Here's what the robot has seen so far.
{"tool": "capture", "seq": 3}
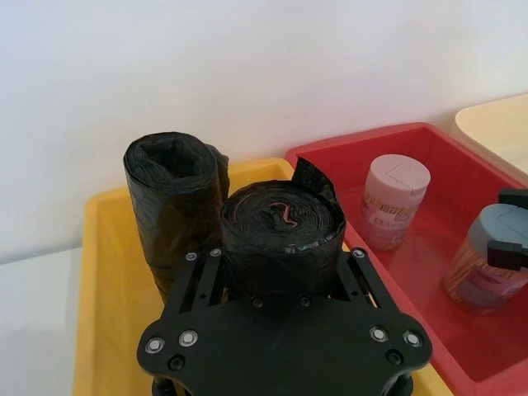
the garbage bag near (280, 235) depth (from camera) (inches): 4.9
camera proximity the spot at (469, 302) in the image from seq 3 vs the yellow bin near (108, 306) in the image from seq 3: yellow bin near (108, 306) in the image from seq 3
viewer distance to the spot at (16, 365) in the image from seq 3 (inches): 8.8
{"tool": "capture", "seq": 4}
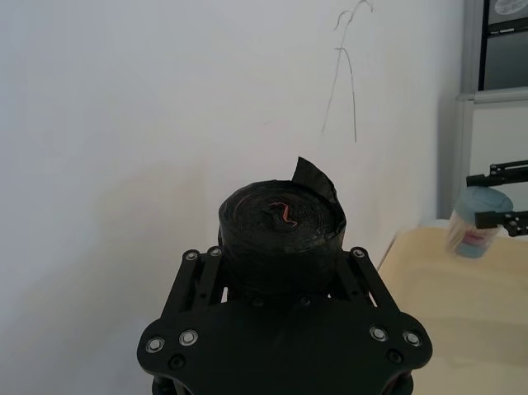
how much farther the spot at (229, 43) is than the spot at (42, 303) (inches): 2.8
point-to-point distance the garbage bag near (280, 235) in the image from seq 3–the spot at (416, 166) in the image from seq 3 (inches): 8.7
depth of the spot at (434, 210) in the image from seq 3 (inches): 15.0
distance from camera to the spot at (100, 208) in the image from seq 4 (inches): 6.8
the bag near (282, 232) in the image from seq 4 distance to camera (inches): 5.1
